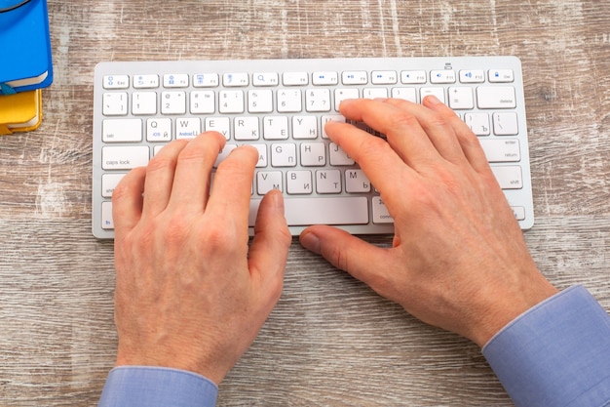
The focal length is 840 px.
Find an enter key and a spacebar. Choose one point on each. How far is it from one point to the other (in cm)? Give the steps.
Enter key: at (501, 149), depth: about 55.5 cm
Spacebar: at (320, 211), depth: about 54.6 cm
Gap across the image: about 12.6 cm
Depth gap = 55.5 - 54.6 = 0.9 cm
Distance = sqrt(gap across the image^2 + depth gap^2) = sqrt(12.6^2 + 0.9^2) = 12.6 cm
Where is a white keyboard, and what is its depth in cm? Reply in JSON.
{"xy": [298, 127], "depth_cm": 55.1}
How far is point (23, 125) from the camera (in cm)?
56.5
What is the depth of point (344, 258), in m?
0.538
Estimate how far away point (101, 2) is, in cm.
58.6
